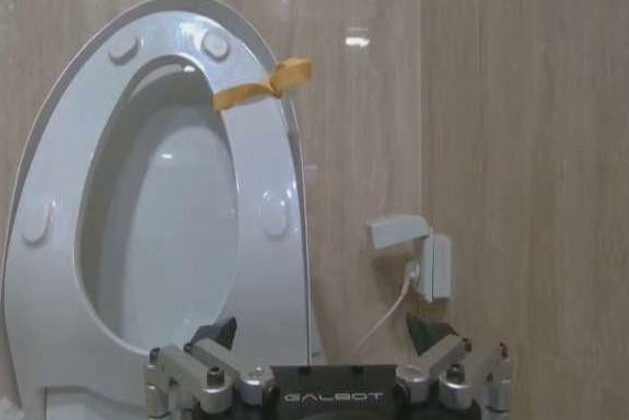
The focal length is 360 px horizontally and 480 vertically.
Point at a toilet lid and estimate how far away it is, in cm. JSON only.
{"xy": [158, 207], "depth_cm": 52.0}
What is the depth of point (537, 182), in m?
0.433
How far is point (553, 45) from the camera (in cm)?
41.4
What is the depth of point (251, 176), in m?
0.470
